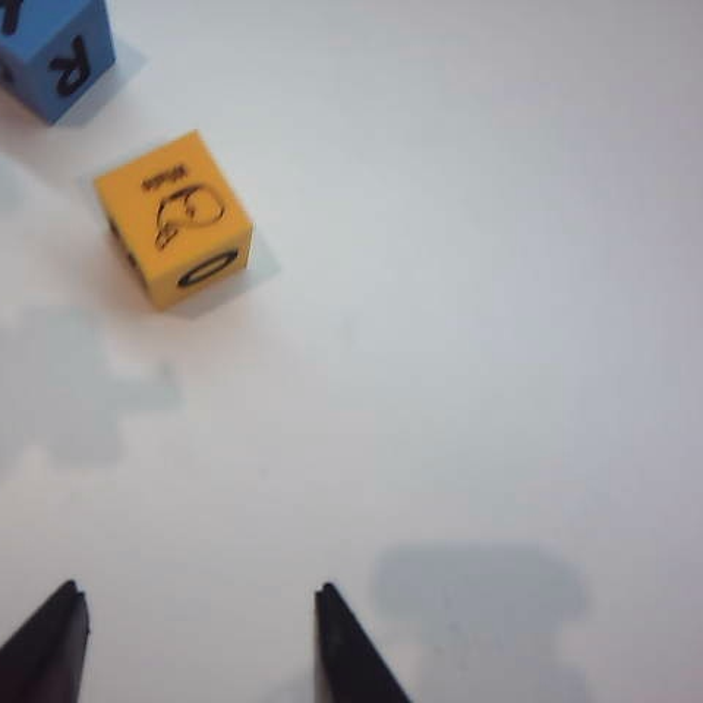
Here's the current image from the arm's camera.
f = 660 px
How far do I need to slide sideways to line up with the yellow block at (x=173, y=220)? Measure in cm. 3 left
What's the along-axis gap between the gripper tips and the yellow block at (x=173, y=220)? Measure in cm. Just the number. 20
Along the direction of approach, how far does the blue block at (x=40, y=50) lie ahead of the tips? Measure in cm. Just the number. 25
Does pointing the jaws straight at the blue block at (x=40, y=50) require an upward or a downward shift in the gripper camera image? up
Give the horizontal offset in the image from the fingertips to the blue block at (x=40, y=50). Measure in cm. 9 left
